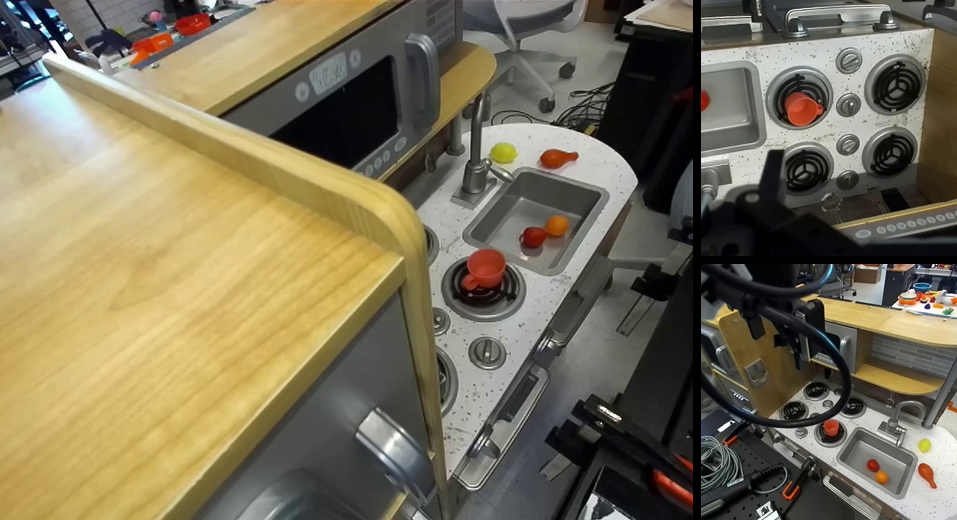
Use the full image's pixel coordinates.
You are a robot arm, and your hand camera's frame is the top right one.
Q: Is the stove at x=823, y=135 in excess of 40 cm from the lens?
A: yes
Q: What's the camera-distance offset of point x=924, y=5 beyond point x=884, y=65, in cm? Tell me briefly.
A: Roughly 16.6 cm farther from the camera.
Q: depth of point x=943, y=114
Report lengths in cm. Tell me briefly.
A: The camera is 69.5 cm from point x=943, y=114.
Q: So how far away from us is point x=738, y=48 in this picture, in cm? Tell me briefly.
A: Close to 62.5 cm.
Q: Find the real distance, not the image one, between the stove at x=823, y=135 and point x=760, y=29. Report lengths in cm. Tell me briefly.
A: Roughly 25.7 cm.
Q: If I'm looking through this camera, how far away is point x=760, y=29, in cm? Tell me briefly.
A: I'd estimate 73.3 cm.
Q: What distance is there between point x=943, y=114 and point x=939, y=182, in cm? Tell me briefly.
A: 14.8 cm or so.
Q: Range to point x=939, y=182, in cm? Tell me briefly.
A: It's 74.3 cm away.
